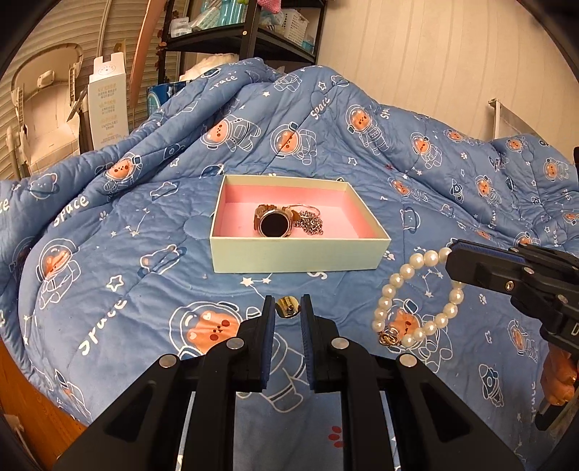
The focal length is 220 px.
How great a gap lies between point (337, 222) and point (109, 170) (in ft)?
1.319

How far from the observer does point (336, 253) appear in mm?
238

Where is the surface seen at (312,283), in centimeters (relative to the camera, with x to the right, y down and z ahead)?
(2.5, 4.3, 23.7)

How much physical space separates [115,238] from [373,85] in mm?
1454

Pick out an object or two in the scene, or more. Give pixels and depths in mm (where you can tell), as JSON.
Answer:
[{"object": "blue quilt", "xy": [144, 253], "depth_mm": 226}, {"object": "small gold charm", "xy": [387, 338], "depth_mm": 196}, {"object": "pearl bracelet", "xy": [416, 296]}, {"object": "small gold ring", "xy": [288, 307]}]

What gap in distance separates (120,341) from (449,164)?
0.737m

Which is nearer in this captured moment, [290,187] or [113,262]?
[113,262]

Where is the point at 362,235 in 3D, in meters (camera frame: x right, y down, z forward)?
(0.105, -0.012, 0.309)

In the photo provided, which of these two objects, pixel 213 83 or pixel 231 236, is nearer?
pixel 231 236

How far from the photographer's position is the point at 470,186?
1.527 ft

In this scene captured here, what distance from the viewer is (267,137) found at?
415mm

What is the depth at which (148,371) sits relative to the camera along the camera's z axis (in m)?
0.057

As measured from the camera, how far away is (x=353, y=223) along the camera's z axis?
1.092ft

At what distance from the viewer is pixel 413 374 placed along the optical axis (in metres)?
0.057

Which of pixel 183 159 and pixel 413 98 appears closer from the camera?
pixel 183 159

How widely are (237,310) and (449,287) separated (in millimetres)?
295

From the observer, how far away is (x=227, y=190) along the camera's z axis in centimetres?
32.6

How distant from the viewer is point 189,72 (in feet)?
1.905
